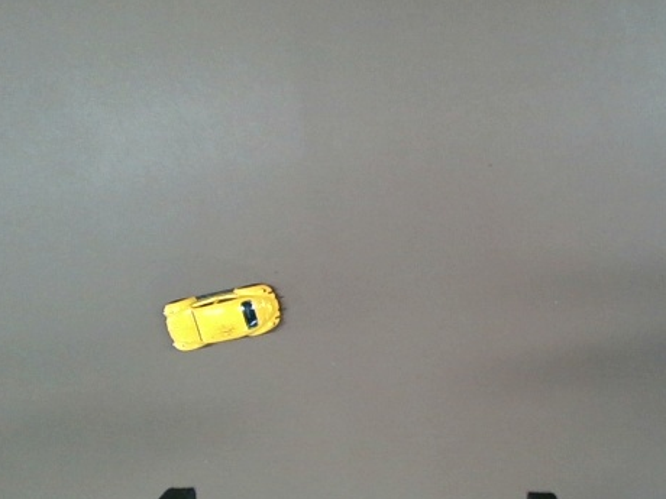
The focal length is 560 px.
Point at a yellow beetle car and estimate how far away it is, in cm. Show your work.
Location: (223, 316)
Edges: (168, 328), (279, 304)
Span in the image = sqrt((279 - 168)^2 + (328 - 304)^2) = 114 px
True span ≈ 10.2 cm
Depth = focal length * true span / span in the image = 560 * 10.2 / 114 = 50.1 cm
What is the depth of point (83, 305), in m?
0.538
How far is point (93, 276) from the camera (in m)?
0.532
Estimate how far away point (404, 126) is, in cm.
49.7
